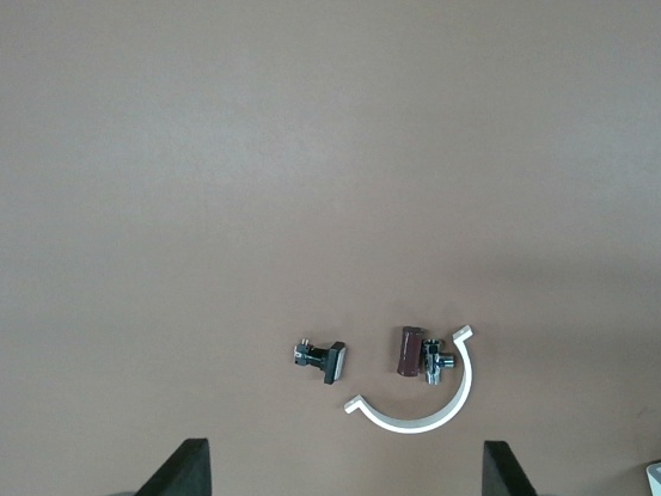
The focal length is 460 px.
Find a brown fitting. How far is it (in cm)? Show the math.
Position in the image: (408, 354)
Edges: (406, 375), (414, 328)
Apparent size = sqrt((414 - 406)^2 + (375 - 328)^2) = 48 px
True size ≈ 6.3 cm
Depth = focal length * true size / apparent size = 460 * 6.3 / 48 = 60.4 cm
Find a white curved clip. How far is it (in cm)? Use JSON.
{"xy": [453, 406], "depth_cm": 61.5}
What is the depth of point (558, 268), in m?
0.593
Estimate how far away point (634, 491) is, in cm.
65.4
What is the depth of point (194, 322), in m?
0.620
